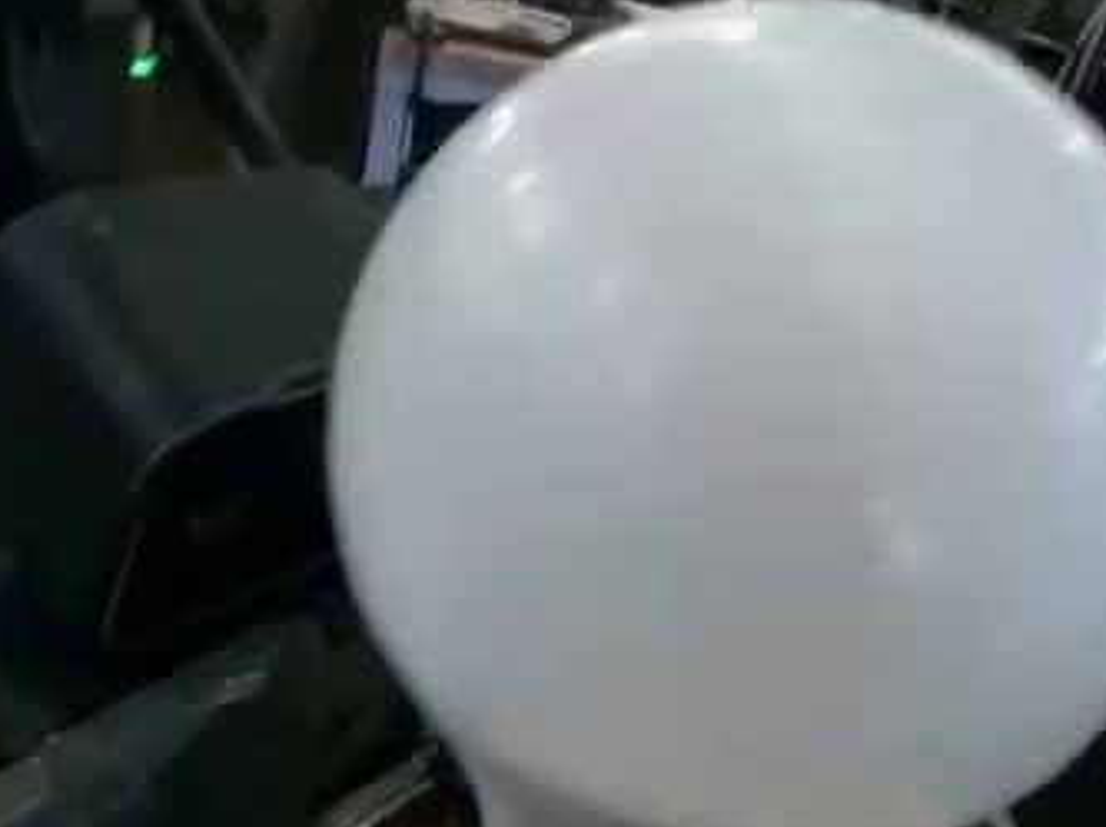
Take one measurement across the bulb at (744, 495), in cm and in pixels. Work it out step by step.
True size ~ 5.4 cm
Edge pixels: (428, 166), (1026, 789)
Apparent size = sqrt((1026 - 428)**2 + (789 - 166)**2) = 864 px
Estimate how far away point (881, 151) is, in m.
0.061
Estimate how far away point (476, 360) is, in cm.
6.2
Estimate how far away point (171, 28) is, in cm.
14.5
